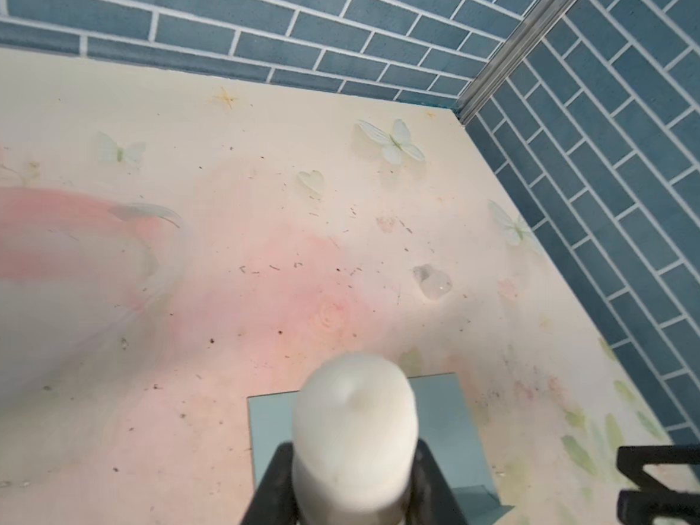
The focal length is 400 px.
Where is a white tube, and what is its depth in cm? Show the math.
Pixel: (353, 412)
Edges: (294, 451), (414, 451)
Size in the image = 414 - 294 = 120 px
Physical size ≈ 2.2 cm
Depth = focal length * physical size / size in the image = 400 * 2.2 / 120 = 7.3 cm
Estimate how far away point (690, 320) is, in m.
0.567
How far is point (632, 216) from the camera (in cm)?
61.0
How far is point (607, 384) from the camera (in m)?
0.542
